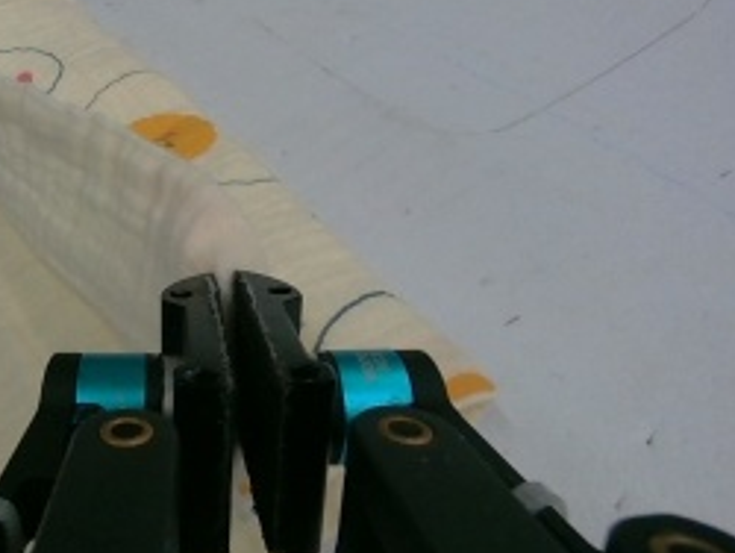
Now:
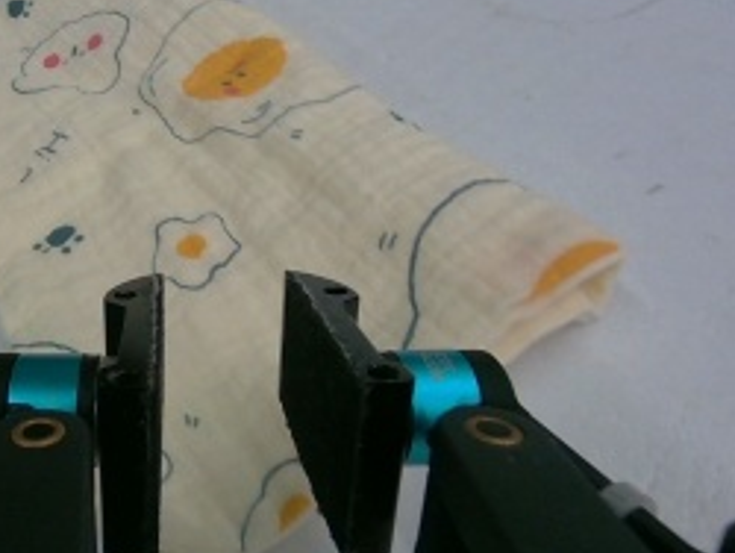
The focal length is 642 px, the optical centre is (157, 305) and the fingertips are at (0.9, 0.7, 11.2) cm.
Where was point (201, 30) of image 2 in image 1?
[133, 96]
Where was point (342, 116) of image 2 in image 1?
[262, 202]
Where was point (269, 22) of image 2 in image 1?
[196, 104]
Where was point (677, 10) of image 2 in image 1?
[545, 131]
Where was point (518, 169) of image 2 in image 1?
[396, 286]
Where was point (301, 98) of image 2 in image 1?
[226, 177]
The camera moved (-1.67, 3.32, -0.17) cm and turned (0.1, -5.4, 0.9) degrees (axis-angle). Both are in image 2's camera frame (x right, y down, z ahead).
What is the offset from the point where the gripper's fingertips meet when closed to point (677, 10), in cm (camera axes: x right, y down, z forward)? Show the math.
Match in image 1: (545, 131)
Lens distortion: small
Corrected for the turn = (545, 131) rotated by (-0.1, 5.4, -0.9) degrees = (630, 114)
Shift in y = 114 - 10 = 104 px
Pixels from centre = 114 - 305 = -191 px
Depth = (focal length × move down - pixels from centre × move ahead) / shift = (642 × 3.32 - (-191) × (-0.17)) / 104 = (2131.44 - 32.47) / 104 = 2098.97 / 104 = 20.2 cm
Right of the camera ≈ 16.5 cm
Down from the camera ≈ -9.4 cm
From the fingertips = (right, down, depth) - fingertips = (16.5, -9.4, 20.2) - (0.9, 0.7, 11.2) = (15.6, -10.1, 9.0) cm
If I closed now, would that point be between the fingertips? no
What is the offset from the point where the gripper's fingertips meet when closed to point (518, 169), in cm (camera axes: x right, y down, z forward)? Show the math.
Match in image 1: (396, 286)
Lens distortion: small
Corrected for the turn = (396, 286) rotated by (-0.1, 5.4, -0.9) degrees = (467, 282)
Shift in y = 282 - 169 = 113 px
Pixels from centre = 282 - 305 = -23 px
Depth = (focal length × move down - pixels from centre × move ahead) / shift = (642 × 3.32 - (-23) × (-0.17)) / 113 = (2131.44 - 3.91) / 113 = 2127.53 / 113 = 18.8 cm
Right of the camera = (x - centre x) × depth / focal length = (518 - 157) × 18.8 / 642 = 10.6 cm
Down from the camera = (y - centre y) × depth / focal length = (169 - 305) × 18.8 / 642 = -4.0 cm
From the fingertips = (right, down, depth) - fingertips = (10.6, -4.0, 18.8) - (0.9, 0.7, 11.2) = (9.7, -4.7, 7.6) cm
If I closed now, would that point be between the fingertips? no
